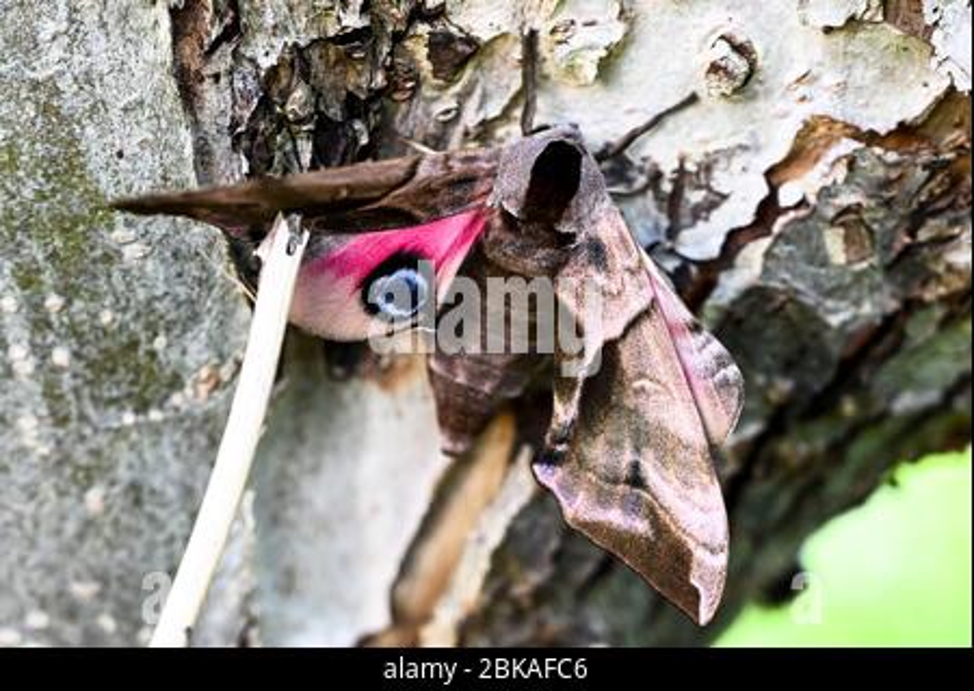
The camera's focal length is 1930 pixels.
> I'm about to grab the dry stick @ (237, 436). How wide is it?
0.003 m
